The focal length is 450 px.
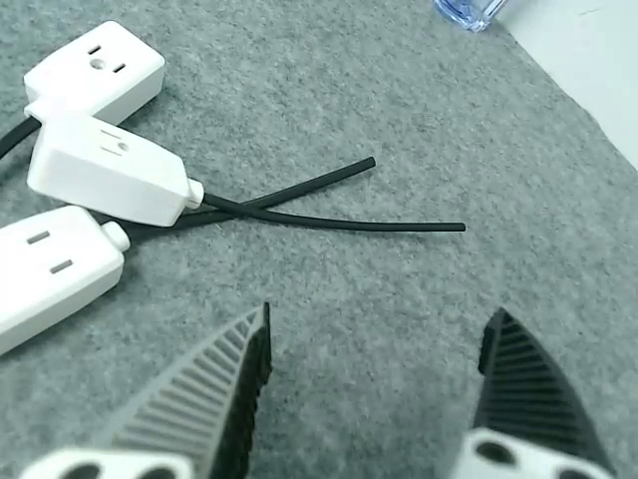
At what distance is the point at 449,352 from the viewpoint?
182mm

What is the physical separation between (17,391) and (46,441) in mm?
16

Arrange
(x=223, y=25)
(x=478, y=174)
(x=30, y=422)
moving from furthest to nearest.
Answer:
(x=478, y=174)
(x=223, y=25)
(x=30, y=422)

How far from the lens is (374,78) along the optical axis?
0.760 ft

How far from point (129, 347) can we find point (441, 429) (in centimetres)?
11.4

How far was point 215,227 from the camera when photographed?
16.3 cm

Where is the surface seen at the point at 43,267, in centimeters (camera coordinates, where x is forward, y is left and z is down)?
(11.8, 7.1, 0.7)

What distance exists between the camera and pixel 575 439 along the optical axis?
77 millimetres

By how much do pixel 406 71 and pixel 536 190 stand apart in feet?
0.32

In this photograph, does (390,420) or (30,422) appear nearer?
(30,422)

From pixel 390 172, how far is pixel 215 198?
8.8 cm

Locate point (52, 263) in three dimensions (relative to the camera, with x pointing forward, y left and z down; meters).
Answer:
(0.119, 0.070, 0.006)

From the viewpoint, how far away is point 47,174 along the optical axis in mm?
123

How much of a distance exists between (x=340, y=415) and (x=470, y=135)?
16.6cm

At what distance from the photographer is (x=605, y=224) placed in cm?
26.1

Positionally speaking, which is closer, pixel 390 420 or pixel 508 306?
pixel 390 420

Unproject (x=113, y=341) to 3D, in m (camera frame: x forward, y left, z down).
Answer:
(0.135, 0.061, 0.030)

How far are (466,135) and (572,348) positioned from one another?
11.9 cm

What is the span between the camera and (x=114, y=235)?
13.5cm

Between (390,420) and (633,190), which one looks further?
(633,190)

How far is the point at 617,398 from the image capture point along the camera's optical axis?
0.685 ft

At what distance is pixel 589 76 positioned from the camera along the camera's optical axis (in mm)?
303

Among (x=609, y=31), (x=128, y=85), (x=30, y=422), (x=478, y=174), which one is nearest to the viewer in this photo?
(x=30, y=422)
